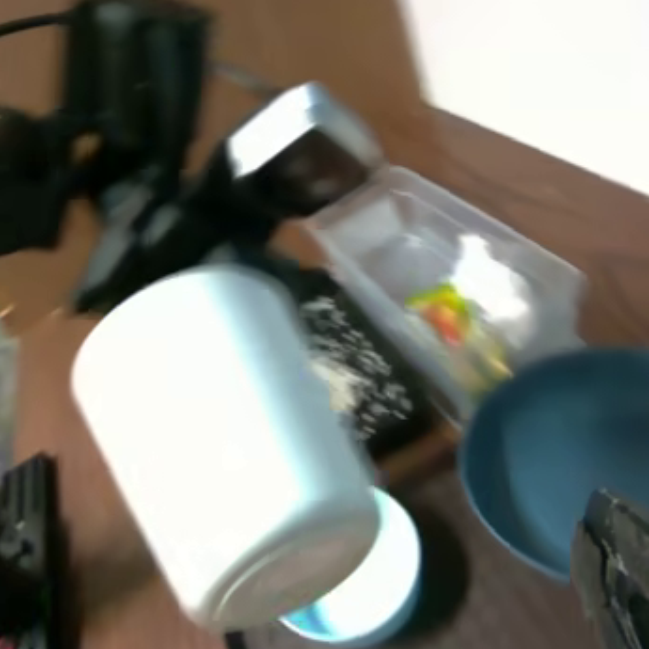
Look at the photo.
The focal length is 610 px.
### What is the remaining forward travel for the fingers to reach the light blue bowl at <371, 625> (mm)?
roughly 217 millimeters

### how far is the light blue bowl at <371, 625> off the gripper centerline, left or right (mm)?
right 71 millimeters

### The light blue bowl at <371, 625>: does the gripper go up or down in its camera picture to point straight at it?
down

